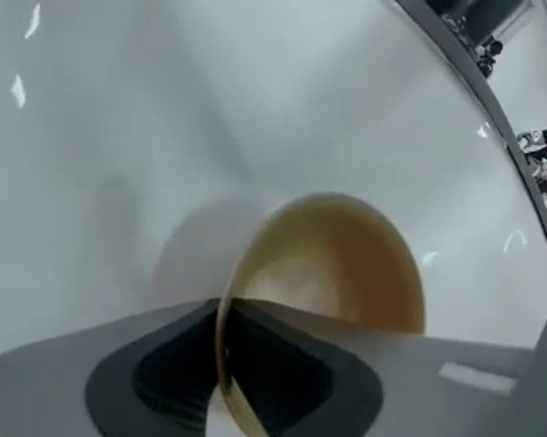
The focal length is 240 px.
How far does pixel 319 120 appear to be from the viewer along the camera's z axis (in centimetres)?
12.7

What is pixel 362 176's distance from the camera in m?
0.148

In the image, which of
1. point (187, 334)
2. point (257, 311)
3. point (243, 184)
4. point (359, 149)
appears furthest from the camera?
point (359, 149)

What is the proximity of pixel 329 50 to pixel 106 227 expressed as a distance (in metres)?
0.148

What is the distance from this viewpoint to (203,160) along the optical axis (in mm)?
108

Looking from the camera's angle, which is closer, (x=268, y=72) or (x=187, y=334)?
(x=187, y=334)

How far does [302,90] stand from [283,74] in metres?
0.013

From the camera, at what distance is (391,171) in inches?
6.13

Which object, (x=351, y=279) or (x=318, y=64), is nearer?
(x=318, y=64)

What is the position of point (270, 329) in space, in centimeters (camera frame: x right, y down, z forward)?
(0.0, 3.9, 8.4)

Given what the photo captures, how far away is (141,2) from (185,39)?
0.027 meters

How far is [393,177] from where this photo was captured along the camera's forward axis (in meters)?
0.157

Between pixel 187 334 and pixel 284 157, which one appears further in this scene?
pixel 284 157

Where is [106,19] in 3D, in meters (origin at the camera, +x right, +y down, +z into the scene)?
(-0.067, -0.083, 0.064)

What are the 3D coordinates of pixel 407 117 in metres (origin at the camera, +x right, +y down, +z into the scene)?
(0.092, -0.064, 0.148)

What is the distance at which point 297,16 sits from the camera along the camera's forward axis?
0.102 meters

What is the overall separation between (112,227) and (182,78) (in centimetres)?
7.6

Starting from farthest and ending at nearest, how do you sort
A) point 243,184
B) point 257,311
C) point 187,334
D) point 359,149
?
point 359,149 → point 243,184 → point 257,311 → point 187,334

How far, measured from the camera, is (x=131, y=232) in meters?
0.100

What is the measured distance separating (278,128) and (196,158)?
0.045 metres

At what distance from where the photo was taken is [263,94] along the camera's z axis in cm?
11.1

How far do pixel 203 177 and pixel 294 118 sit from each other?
0.187 ft

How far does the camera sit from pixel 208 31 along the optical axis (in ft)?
0.287
